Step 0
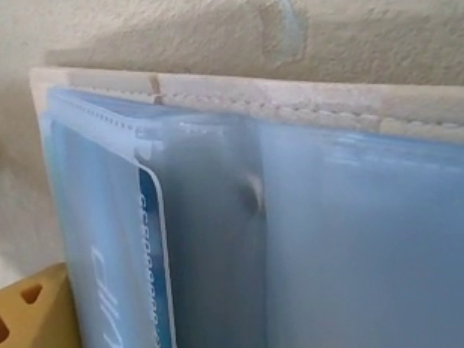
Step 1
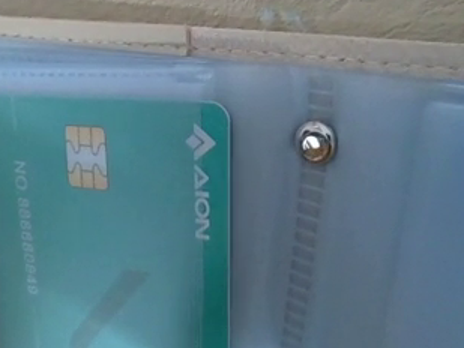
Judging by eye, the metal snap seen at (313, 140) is 9 cm from the camera.
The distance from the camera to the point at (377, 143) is 9 cm.
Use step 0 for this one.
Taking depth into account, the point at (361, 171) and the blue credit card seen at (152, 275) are 3 cm apart.
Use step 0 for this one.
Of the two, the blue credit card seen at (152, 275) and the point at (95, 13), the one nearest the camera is the blue credit card seen at (152, 275).
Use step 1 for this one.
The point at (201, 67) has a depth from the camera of 10 cm.
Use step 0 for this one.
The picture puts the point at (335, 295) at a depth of 8 cm.
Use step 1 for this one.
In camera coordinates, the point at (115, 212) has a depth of 10 cm.
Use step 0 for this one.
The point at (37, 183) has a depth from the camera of 17 cm.
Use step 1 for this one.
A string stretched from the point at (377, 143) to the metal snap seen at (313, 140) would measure 1 cm.
